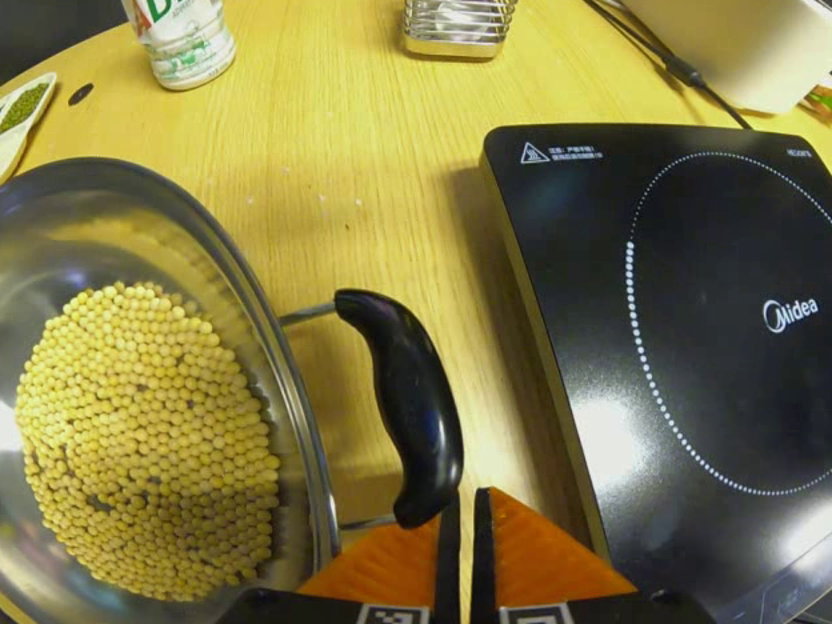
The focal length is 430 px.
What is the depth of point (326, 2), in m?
0.29
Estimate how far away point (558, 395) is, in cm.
14.8
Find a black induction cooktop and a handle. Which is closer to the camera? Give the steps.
Black induction cooktop: at (695, 268), depth ≈ 16.3 cm
Handle: at (411, 384), depth ≈ 12.1 cm
Comparison: 12.1 < 16.3
Closer: handle
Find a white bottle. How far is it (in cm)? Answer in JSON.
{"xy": [179, 35], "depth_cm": 18.4}
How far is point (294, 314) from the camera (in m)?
0.19
